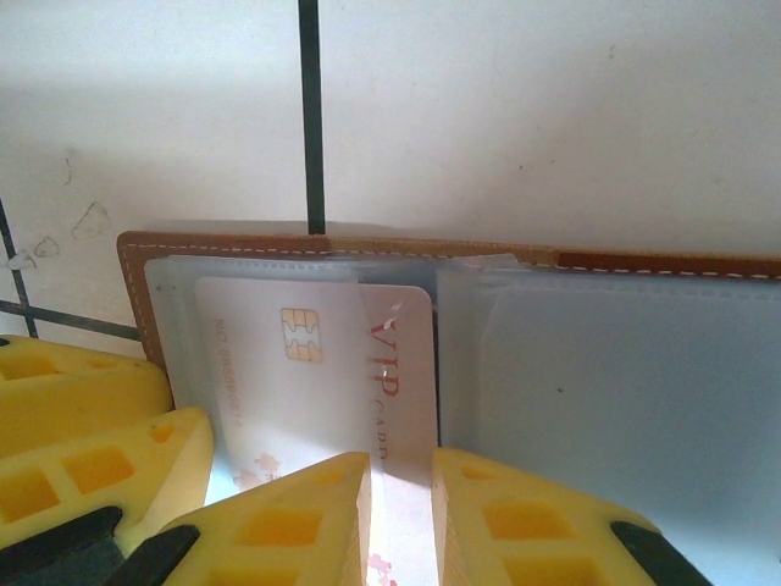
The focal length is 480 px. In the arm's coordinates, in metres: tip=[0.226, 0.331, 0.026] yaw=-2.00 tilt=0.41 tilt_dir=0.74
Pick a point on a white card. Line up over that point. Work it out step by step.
White card: at (311, 379)
Spot straight below the gripper: (410, 459)
Gap right in the picture ≈ -0.021 m
Gap up in the picture ≈ 0.015 m
Picture right, in the arm's axes = (cos(yaw), sin(yaw)) = (cos(-2.00), sin(-2.00)) = (-0.416, -0.909)
Picture up, in the arm's axes = (-sin(yaw), cos(yaw)) = (0.909, -0.416)
Move = gap right · picture right + gap up · picture up = -0.021 · (-0.416, -0.909) + 0.015 · (0.909, -0.416) = (0.022, 0.013) m
Target = tip + move = (0.226, 0.331) + (0.022, 0.013) = (0.248, 0.344) m
Length of the move = √(0.022² + 0.013²) = 0.026 m
Already lined up (within 0.02 m)? 0.026 ≥ 0.02, so no
